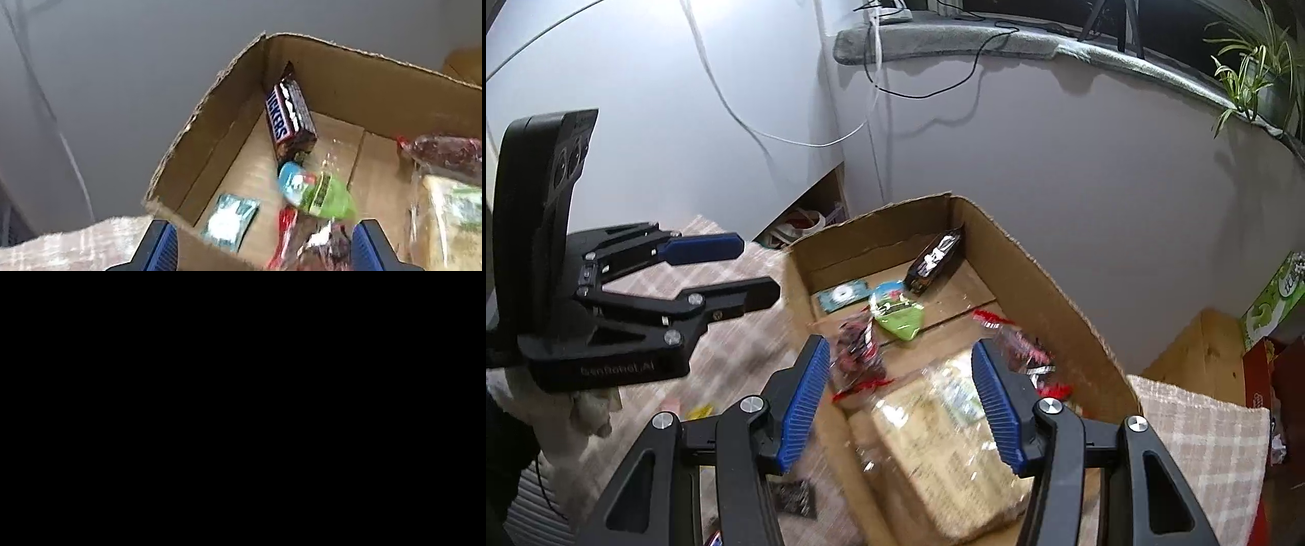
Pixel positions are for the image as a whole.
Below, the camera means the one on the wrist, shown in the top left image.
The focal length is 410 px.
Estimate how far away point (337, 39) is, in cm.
72.8
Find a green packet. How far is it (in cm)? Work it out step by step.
Position in the image: (323, 193)
Edges: (278, 181), (355, 206)
Span in pixels = sqrt((355 - 278)^2 + (206 - 181)^2) = 81 px
Physical span ≈ 4.9 cm
Depth = focal length * physical span / span in pixels = 410 * 4.9 / 81 = 24.8 cm
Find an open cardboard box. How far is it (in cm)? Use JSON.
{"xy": [206, 255], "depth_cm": 18.0}
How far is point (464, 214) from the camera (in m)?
0.212
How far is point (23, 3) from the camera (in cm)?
48.9
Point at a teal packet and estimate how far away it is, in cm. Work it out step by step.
Position in the image: (230, 221)
Edges: (212, 211), (249, 228)
Span in pixels = sqrt((249 - 212)^2 + (228 - 211)^2) = 41 px
Physical span ≈ 2.4 cm
Depth = focal length * physical span / span in pixels = 410 * 2.4 / 41 = 24.0 cm
